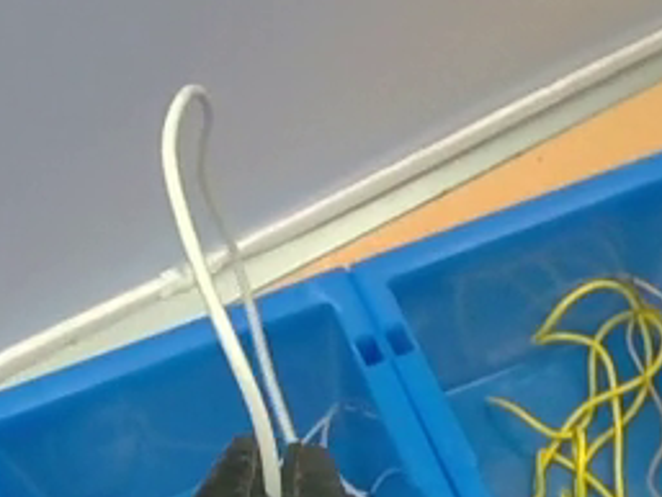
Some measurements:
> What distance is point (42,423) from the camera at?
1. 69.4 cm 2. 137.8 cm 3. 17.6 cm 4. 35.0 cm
4.
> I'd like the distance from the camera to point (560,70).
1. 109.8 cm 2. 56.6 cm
2.
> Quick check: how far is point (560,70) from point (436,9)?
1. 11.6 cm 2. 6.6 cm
1.
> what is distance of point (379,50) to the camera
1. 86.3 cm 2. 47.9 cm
2.
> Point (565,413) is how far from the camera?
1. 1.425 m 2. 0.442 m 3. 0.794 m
2.
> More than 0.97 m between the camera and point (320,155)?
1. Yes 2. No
2.
